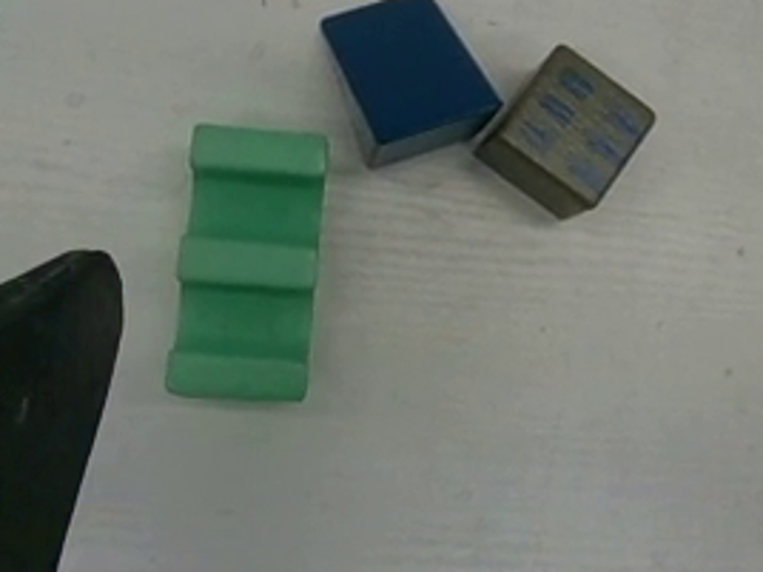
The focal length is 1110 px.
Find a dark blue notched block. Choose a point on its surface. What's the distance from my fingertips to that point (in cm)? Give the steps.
Where the fingertips would meet: pixel (439, 332), depth ≈ 14.8 cm
Dark blue notched block: pixel (417, 89), depth ≈ 25.5 cm
Forward = object depth − fingertip depth = 25.5 − 14.8 = 10.7 cm
Right of the fingertips ≈ -1.1 cm
Down from the fingertips ≈ -3.8 cm
Total distance = √(forward² + right² + down²) = √(10.7² + (-1.1)² + (-3.8)²) = 11.4 cm
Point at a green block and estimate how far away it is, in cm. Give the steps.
Pixel: (260, 180)
Edges: (235, 398), (262, 132)
Size in the image = √((262 − 235)² + (398 − 132)²) = 267 px
Physical size ≈ 5.8 cm
Distance = focal length × physical size / size in the image = 1110 × 5.8 / 267 = 24.1 cm
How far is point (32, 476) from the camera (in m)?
0.123
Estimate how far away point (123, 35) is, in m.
0.275
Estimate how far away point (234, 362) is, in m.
0.240
